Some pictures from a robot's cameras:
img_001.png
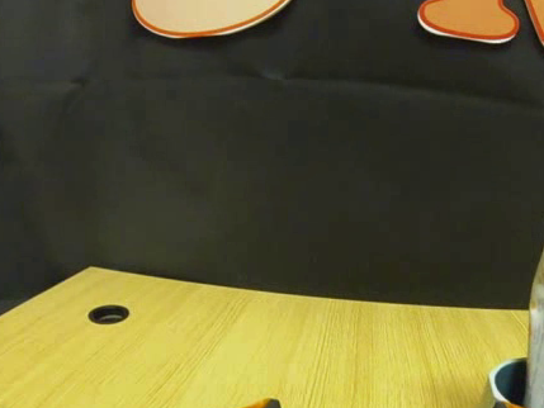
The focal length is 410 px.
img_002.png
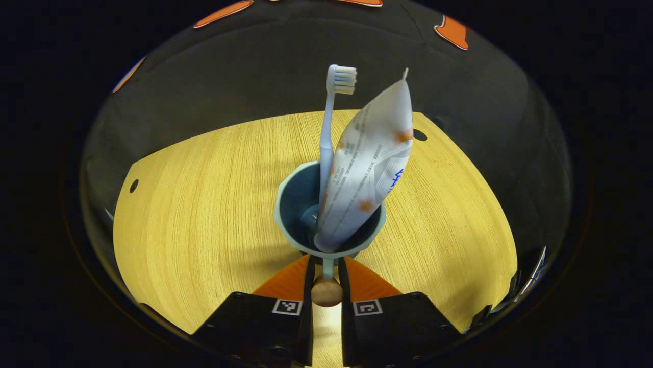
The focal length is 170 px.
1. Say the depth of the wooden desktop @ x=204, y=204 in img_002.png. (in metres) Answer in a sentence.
From where the picture was taken, the wooden desktop @ x=204, y=204 in img_002.png is about 0.262 metres away.
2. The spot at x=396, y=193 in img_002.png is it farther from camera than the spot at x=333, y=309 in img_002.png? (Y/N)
Y
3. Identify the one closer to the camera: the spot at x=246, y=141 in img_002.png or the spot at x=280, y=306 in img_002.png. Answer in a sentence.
Measured from the camera, the closer of the spot at x=246, y=141 in img_002.png and the spot at x=280, y=306 in img_002.png is the spot at x=280, y=306 in img_002.png.
